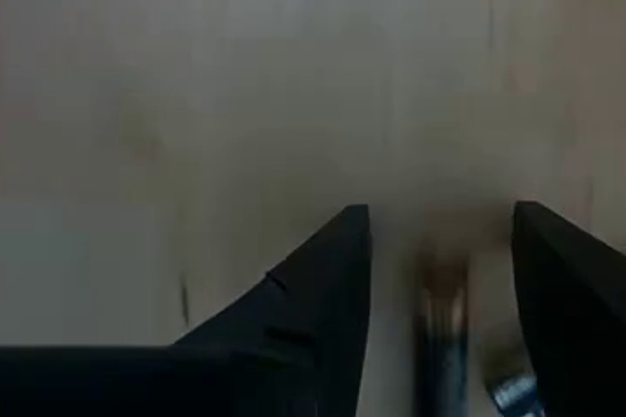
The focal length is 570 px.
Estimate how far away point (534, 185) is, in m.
0.11
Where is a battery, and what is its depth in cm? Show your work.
Position in the image: (440, 337)
Edge pixels: (414, 344), (468, 345)
Span in the image = √((468 − 414)² + (345 − 344)²) = 54 px
True span ≈ 1.1 cm
Depth = focal length × true span ÷ span in the image = 570 × 1.1 ÷ 54 = 11.6 cm
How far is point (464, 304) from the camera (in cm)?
11.2
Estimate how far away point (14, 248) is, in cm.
10.7
